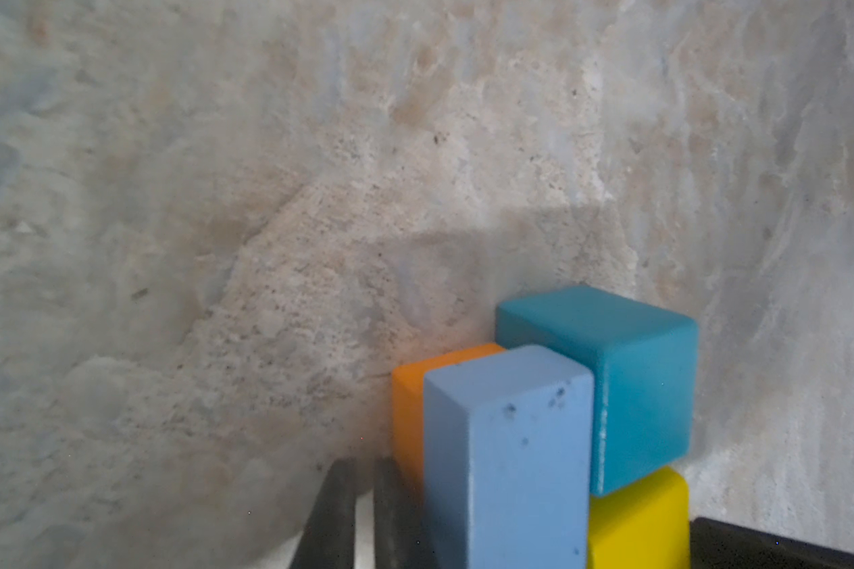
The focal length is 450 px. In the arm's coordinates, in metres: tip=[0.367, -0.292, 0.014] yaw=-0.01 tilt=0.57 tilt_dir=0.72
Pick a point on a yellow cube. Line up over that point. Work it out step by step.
Yellow cube: pixel (638, 540)
Where the gripper would land: (351, 471)
Error right in the image ≈ 0.052 m
Error up in the image ≈ -0.011 m
Image right, in the arm's axes = (cos(yaw), sin(yaw)) = (cos(-0.01), sin(-0.01)) = (1.000, -0.010)
Image up, in the arm's axes = (-sin(yaw), cos(yaw)) = (0.010, 1.000)
Move = error right · image right + error up · image up = 0.052 · (1.000, -0.010) + (-0.011) · (0.010, 1.000) = (0.052, -0.012) m
Target = tip + move = (0.367, -0.292) + (0.052, -0.012) = (0.419, -0.304) m
Distance to move = √(0.052² + (-0.012)²) = 0.053 m
Lined up already (within 0.02 m)? 0.053 ≥ 0.02, so no
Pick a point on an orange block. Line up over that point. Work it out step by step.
Orange block: pixel (408, 377)
Where the gripper would land: (351, 471)
Error right in the image ≈ 0.010 m
Error up in the image ≈ 0.020 m
Image right, in the arm's axes = (cos(yaw), sin(yaw)) = (cos(-0.01), sin(-0.01)) = (1.000, -0.010)
Image up, in the arm's axes = (-sin(yaw), cos(yaw)) = (0.010, 1.000)
Move = error right · image right + error up · image up = 0.010 · (1.000, -0.010) + 0.020 · (0.010, 1.000) = (0.010, 0.020) m
Target = tip + move = (0.367, -0.292) + (0.010, 0.020) = (0.377, -0.272) m
Distance to move = √(0.010² + 0.020²) = 0.022 m
Lined up already (within 0.02 m)? 0.022 ≥ 0.02, so no
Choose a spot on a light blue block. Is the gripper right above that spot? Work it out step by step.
Light blue block: pixel (507, 405)
Where the gripper would land: (351, 471)
Error right in the image ≈ 0.015 m
Error up in the image ≈ 0.024 m
Image right, in the arm's axes = (cos(yaw), sin(yaw)) = (cos(-0.01), sin(-0.01)) = (1.000, -0.010)
Image up, in the arm's axes = (-sin(yaw), cos(yaw)) = (0.010, 1.000)
Move = error right · image right + error up · image up = 0.015 · (1.000, -0.010) + 0.024 · (0.010, 1.000) = (0.015, 0.024) m
Target = tip + move = (0.367, -0.292) + (0.015, 0.024) = (0.382, -0.268) m
Distance to move = √(0.015² + 0.024²) = 0.028 m
Lined up (within 0.02 m)? 0.028 ≥ 0.02, so no
